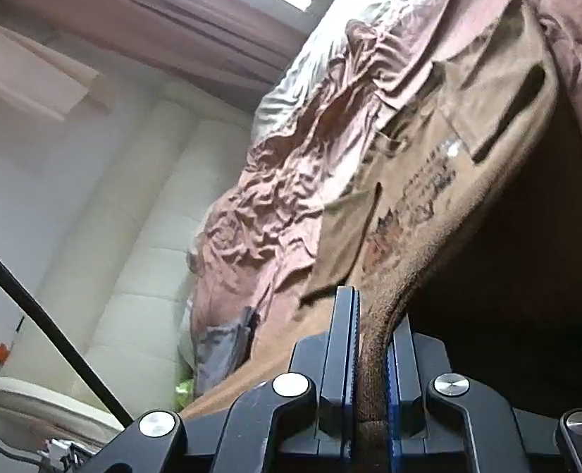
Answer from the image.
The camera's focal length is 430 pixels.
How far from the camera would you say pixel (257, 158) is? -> Estimated at 1515 millimeters.
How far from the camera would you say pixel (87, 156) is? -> Estimated at 1741 millimeters.
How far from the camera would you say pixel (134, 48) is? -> Estimated at 1847 millimeters.
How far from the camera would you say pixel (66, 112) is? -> Estimated at 1650 millimeters.
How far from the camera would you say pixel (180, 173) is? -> Estimated at 1862 millimeters.
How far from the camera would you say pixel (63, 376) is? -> Estimated at 1249 millimeters.
